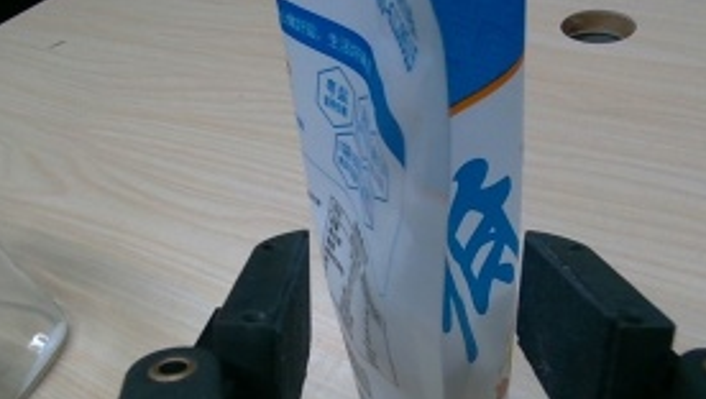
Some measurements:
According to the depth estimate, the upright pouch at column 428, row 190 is 0.082 m from the camera.
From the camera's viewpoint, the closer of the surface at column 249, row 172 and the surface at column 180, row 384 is the surface at column 180, row 384.
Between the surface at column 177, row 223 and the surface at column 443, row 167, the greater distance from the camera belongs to the surface at column 177, row 223.
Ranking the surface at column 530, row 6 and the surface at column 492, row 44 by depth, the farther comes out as the surface at column 530, row 6.
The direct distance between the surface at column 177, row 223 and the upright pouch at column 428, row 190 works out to 0.253 m.
